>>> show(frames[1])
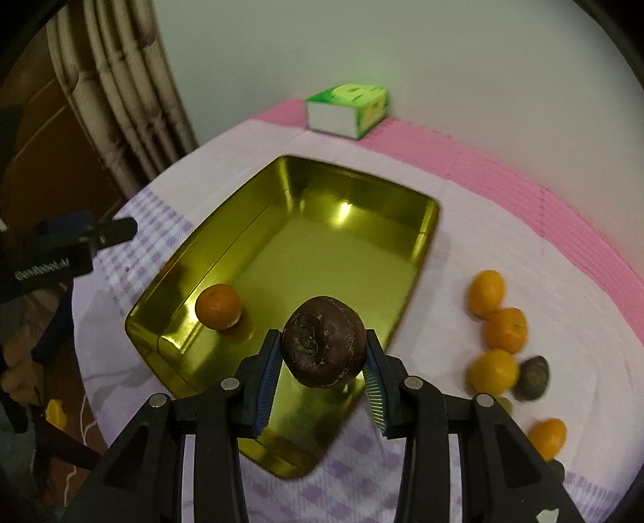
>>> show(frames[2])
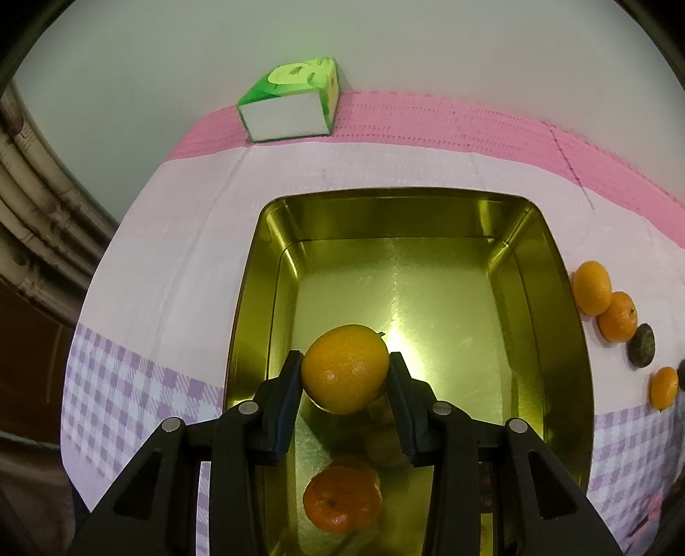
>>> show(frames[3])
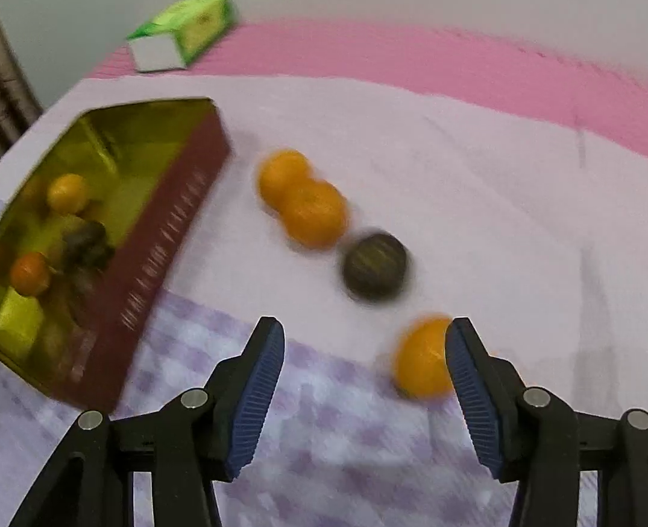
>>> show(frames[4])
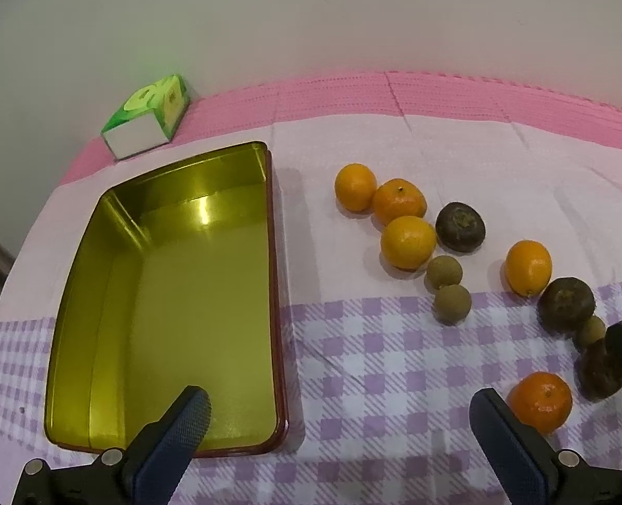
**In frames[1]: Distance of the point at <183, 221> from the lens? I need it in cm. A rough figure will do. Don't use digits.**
twenty-six centimetres

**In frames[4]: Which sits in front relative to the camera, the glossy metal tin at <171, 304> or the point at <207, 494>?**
the point at <207, 494>

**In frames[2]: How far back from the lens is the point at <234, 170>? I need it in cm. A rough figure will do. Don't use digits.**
twenty-four centimetres

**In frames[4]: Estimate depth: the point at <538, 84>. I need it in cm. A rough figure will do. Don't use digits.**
thirty-eight centimetres

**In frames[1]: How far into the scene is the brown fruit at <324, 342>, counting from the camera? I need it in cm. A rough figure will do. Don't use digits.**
ten centimetres

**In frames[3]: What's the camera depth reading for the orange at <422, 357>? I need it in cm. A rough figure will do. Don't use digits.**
fifteen centimetres

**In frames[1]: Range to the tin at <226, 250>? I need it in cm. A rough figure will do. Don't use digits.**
twenty-three centimetres

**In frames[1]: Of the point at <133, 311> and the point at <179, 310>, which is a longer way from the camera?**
the point at <179, 310>

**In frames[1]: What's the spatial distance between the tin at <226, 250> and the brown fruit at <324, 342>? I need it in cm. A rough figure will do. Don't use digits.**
seventeen centimetres

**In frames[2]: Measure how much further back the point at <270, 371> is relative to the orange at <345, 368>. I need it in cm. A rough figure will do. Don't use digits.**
five centimetres

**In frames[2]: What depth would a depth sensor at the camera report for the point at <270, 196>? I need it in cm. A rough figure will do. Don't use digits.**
twenty-one centimetres

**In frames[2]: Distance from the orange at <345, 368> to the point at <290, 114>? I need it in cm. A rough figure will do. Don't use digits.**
twenty-five centimetres

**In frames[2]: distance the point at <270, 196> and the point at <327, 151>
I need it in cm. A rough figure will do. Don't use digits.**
eight centimetres

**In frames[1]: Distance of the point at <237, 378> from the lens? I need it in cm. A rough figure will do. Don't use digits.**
eight centimetres

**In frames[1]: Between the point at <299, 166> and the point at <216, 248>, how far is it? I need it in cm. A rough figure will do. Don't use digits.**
twelve centimetres

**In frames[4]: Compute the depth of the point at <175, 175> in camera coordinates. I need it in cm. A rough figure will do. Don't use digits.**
twenty-seven centimetres

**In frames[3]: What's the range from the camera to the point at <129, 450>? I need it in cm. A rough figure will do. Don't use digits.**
seven centimetres

